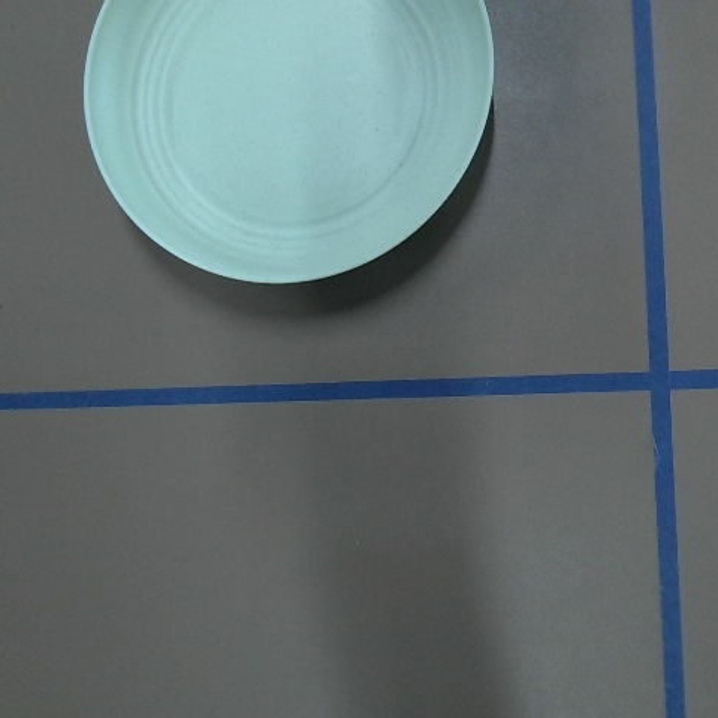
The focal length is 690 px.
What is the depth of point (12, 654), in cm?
41.0
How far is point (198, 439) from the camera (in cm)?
40.3
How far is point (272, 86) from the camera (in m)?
0.402
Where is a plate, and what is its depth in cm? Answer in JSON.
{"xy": [280, 138], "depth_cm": 39.9}
